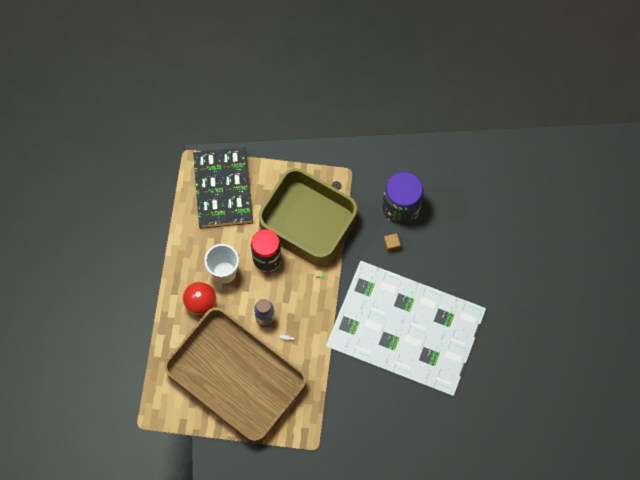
sensor-to-point x=260, y=379 distance:
281 cm
direct distance point x=402, y=458–the jar at x=402, y=198:
56 cm
the bottle at x=264, y=313 camera range:
276 cm
the tray at x=235, y=375 to the bottle at x=264, y=313 dist:
16 cm
viewer distance to the jar at x=402, y=198:
281 cm
the tray at x=235, y=375 range from camera:
281 cm
point x=289, y=132 camera range:
375 cm
